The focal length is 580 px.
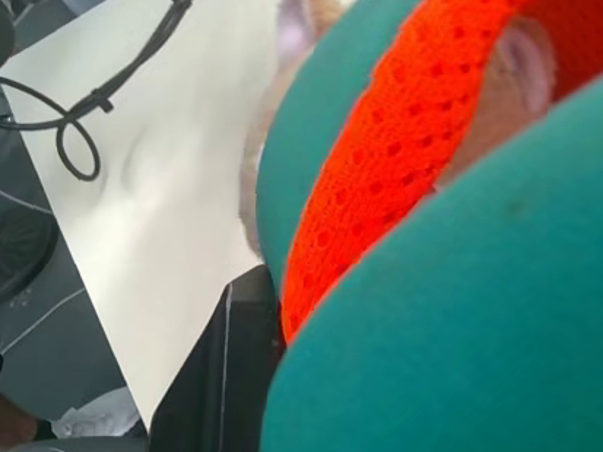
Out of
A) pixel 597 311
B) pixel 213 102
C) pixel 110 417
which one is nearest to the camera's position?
pixel 597 311

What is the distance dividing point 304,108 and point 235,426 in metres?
0.040

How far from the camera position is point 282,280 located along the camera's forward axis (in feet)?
0.231

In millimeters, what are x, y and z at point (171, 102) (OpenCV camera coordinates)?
(-110, -104, 483)

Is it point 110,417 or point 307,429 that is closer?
point 307,429

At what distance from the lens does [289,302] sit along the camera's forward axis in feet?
0.215

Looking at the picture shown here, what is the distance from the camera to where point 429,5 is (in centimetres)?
6.3

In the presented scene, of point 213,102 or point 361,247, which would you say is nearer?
point 361,247

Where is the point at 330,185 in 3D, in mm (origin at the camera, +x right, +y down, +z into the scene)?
(3, -4, 62)

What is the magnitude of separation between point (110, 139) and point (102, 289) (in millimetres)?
163

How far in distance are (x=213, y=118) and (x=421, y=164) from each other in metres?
0.408

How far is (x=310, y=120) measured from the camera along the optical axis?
0.234 ft

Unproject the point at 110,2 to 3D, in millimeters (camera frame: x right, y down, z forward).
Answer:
(-225, -264, 665)

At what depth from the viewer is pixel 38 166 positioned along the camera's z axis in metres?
0.490

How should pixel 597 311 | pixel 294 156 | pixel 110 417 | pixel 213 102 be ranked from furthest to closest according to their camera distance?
pixel 110 417 > pixel 213 102 > pixel 294 156 > pixel 597 311

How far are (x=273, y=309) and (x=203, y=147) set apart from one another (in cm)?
37.4

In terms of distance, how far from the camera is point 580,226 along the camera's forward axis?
48 millimetres

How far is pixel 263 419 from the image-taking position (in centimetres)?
6.0

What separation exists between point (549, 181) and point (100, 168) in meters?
0.452

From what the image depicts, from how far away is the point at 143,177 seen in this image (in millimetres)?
435

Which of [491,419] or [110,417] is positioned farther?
[110,417]

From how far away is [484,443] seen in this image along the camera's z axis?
5.0 cm
